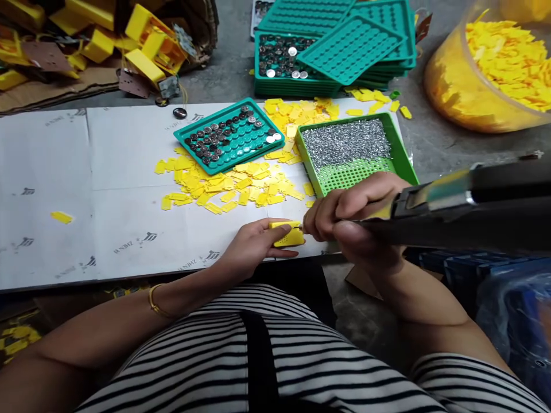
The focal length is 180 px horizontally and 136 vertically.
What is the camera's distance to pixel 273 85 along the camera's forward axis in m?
0.287

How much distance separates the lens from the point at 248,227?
24.2 cm

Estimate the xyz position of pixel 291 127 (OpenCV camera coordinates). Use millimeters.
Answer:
(25, -166, 294)

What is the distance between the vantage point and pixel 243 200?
285mm

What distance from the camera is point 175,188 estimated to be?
28.0 centimetres

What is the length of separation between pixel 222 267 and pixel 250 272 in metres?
0.035

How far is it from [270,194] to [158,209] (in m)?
0.173

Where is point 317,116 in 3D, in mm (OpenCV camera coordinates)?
(67, -193, 303)

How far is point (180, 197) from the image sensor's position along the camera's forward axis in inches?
10.90

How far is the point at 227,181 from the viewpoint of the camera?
0.280 meters

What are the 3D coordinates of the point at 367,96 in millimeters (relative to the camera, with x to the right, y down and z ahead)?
(155, -248, 318)

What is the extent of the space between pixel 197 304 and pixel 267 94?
0.410m

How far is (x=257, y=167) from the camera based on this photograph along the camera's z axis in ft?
0.936

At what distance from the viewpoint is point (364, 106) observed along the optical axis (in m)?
0.317

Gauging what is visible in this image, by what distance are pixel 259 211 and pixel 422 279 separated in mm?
223

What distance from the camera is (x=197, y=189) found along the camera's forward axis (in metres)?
0.276
